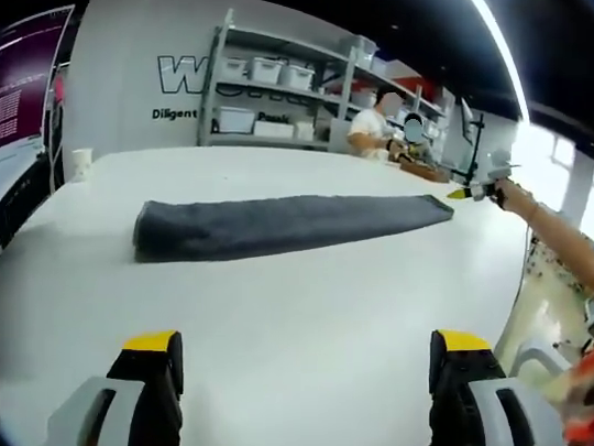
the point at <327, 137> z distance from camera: 317 centimetres
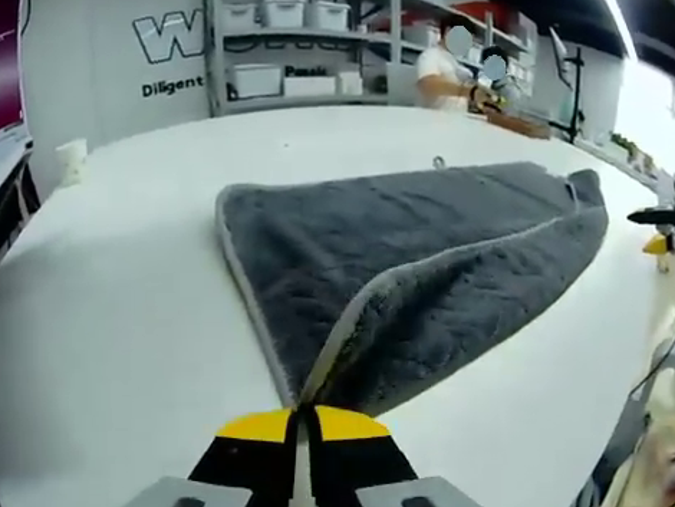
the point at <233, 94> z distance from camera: 206 centimetres
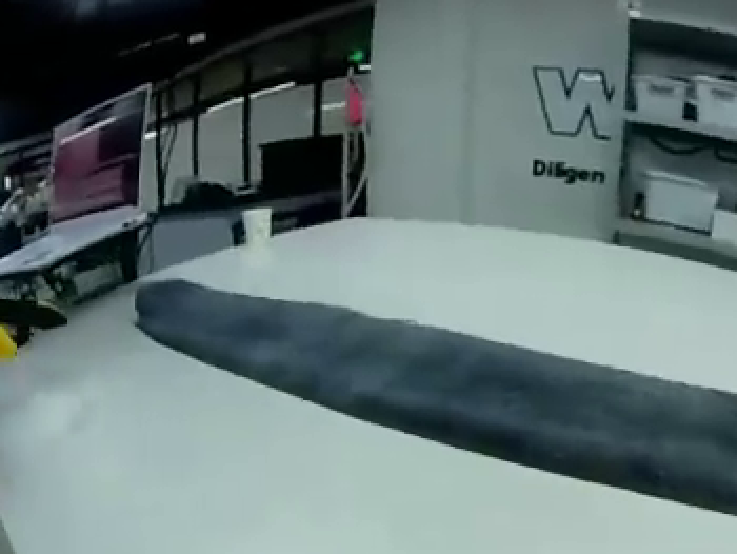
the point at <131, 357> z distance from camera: 46 centimetres
